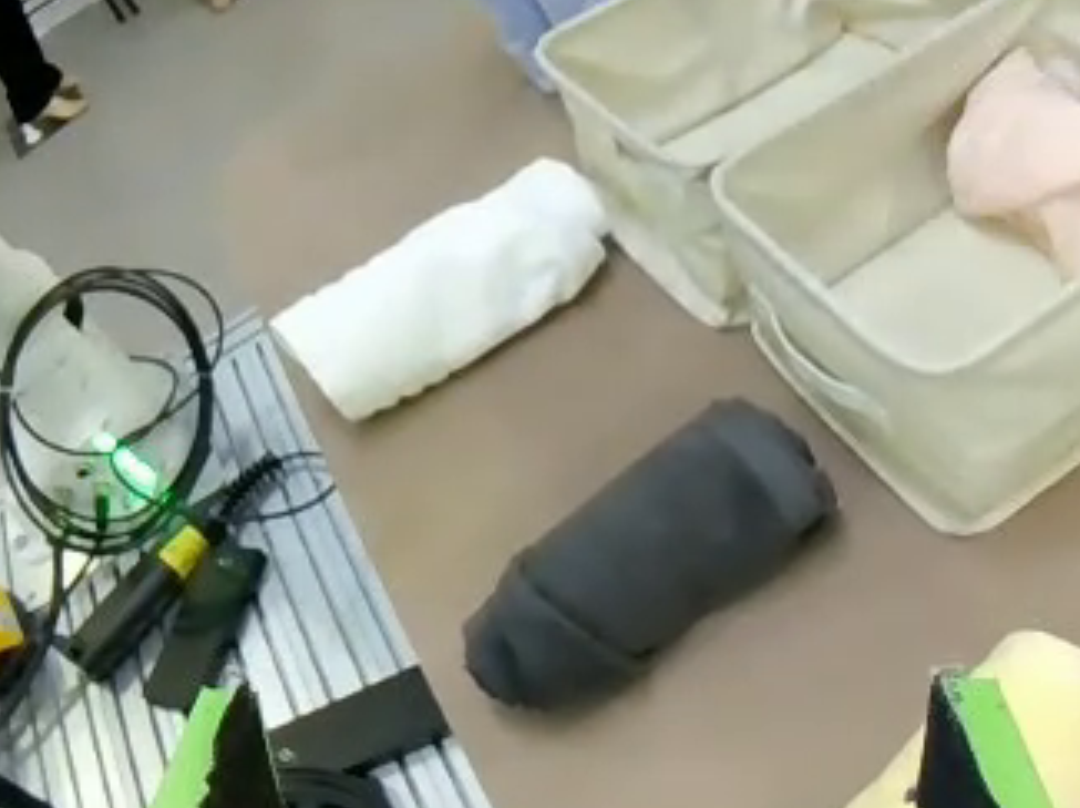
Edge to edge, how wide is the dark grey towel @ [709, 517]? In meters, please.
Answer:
Roughly 0.084 m.
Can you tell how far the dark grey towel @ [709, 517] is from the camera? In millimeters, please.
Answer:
It's about 618 mm away.
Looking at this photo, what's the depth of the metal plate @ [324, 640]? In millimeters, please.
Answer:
About 908 mm from the camera.
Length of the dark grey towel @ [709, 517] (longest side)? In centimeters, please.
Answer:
20.9 cm end to end.
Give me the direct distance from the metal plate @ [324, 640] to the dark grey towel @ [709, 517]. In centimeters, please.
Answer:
About 42.3 cm, straight-line.
